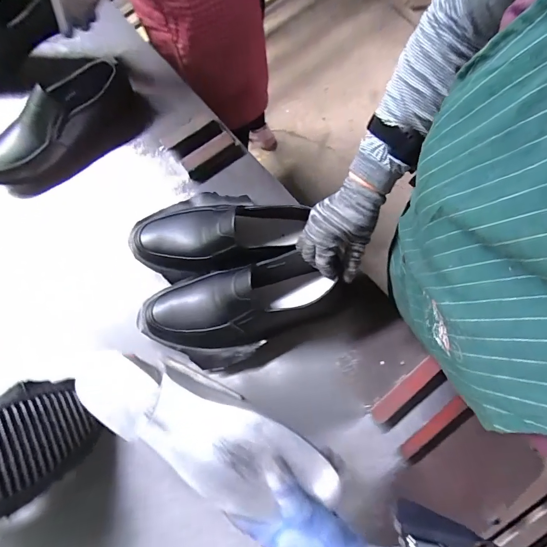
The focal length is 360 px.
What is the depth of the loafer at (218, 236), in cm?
55.1
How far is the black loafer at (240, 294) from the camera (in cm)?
51.8
